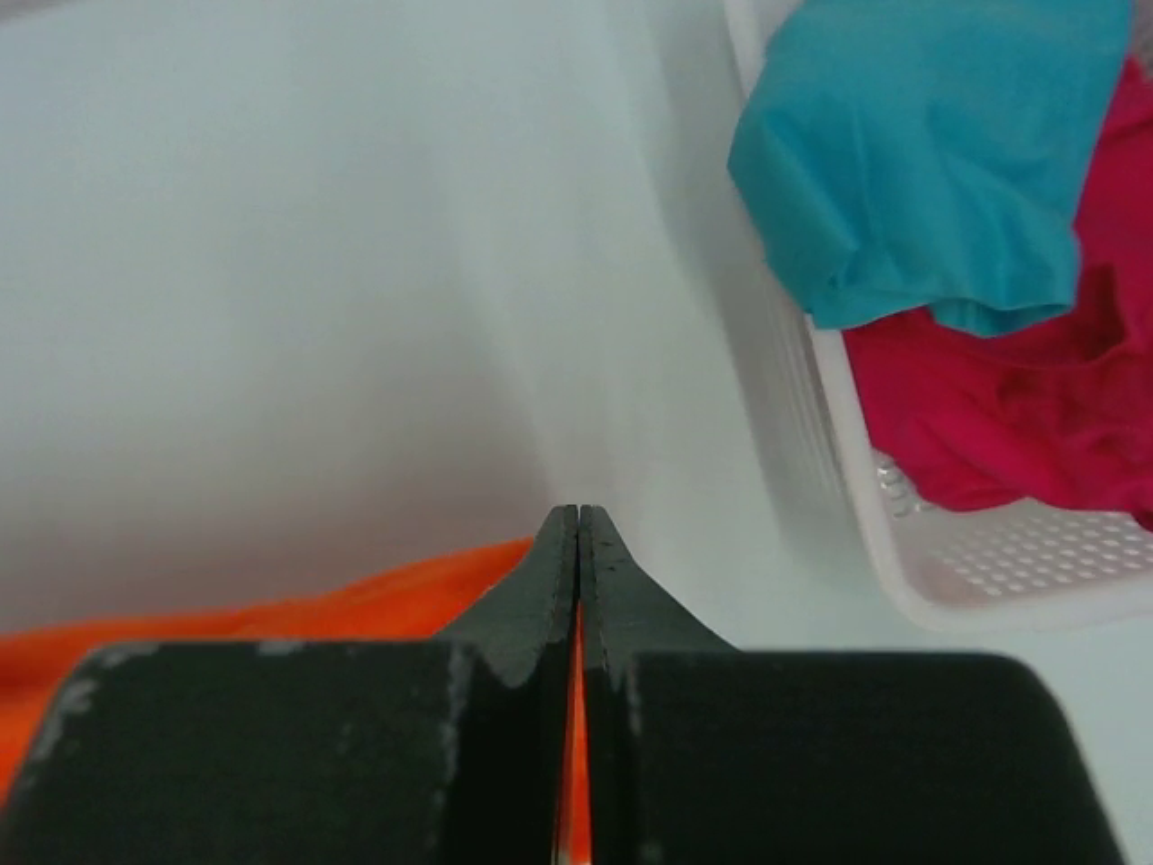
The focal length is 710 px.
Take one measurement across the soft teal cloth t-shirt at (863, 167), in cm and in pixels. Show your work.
Physical span ≈ 15.4 cm
Endpoints: (730, 167), (1087, 167)
Span in pixels = 1087 - 730 = 357 px
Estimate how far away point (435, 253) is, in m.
0.445
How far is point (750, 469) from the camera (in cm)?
41.8
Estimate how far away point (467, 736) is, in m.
0.039
